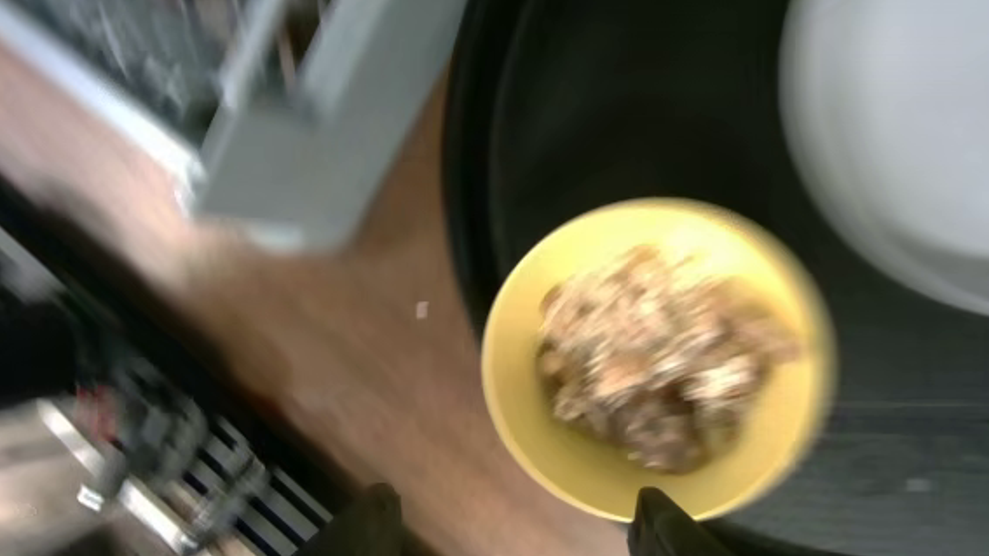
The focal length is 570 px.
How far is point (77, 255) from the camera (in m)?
0.335
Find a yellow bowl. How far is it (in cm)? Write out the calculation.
Position in the image: (576, 466)
Opposite edges: (482, 363), (832, 355)
Span in the image = √((832 − 482)² + (363 − 355)²) = 350 px
Physical span ≈ 14.3 cm
Depth = focal length × physical span ÷ span in the image = 570 × 14.3 ÷ 350 = 23.3 cm
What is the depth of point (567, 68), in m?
0.240
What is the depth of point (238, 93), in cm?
17.4
